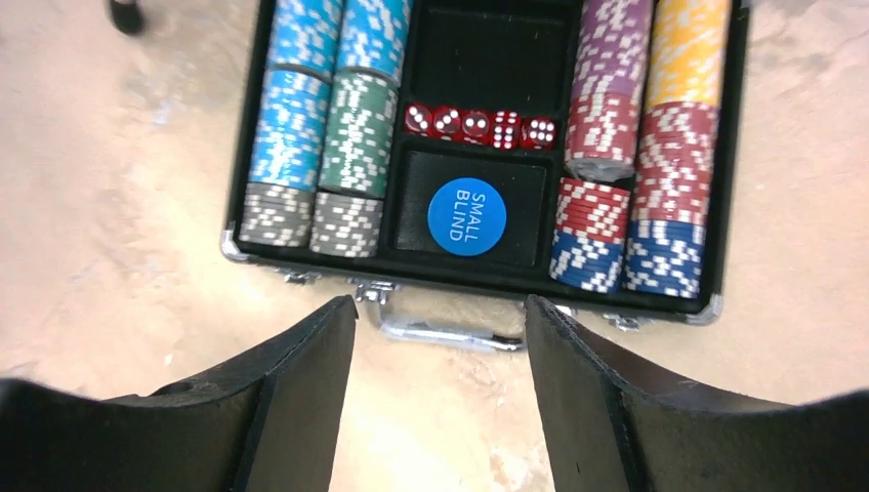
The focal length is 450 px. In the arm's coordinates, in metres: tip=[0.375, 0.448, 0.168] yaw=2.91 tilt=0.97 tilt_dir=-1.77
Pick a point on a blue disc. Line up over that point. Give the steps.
Blue disc: pixel (465, 205)
Where the gripper would land: (452, 325)
Offset right in the image ≈ 0.010 m
Offset up in the image ≈ 0.075 m
Image right, in the arm's axes = (cos(yaw), sin(yaw)) = (cos(2.91), sin(2.91)) = (-0.973, 0.230)
Image up, in the arm's axes = (-sin(yaw), cos(yaw)) = (-0.230, -0.973)
Move = offset right · image right + offset up · image up = 0.010 · (-0.973, 0.230) + 0.075 · (-0.230, -0.973) = (-0.027, -0.071) m
Target = tip + move = (0.375, 0.448) + (-0.027, -0.071) = (0.348, 0.377) m
Length of the move = √((-0.027)² + (-0.071)²) = 0.076 m
Already lined up (within 0.02 m)? 0.076 ≥ 0.02, so no
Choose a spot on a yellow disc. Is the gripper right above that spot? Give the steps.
Yellow disc: pixel (689, 31)
Where the gripper would land: (452, 325)
Offset right in the image ≈ 0.138 m
Offset up in the image ≈ 0.164 m
Image right, in the arm's axes = (cos(yaw), sin(yaw)) = (cos(2.91), sin(2.91)) = (-0.973, 0.230)
Image up, in the arm's axes = (-sin(yaw), cos(yaw)) = (-0.230, -0.973)
Move = offset right · image right + offset up · image up = 0.138 · (-0.973, 0.230) + 0.164 · (-0.230, -0.973) = (-0.172, -0.128) m
Target = tip + move = (0.375, 0.448) + (-0.172, -0.128) = (0.203, 0.320) m
Length of the move = √((-0.172)² + (-0.128)²) = 0.214 m
Lined up (within 0.02 m)? 0.214 ≥ 0.02, so no
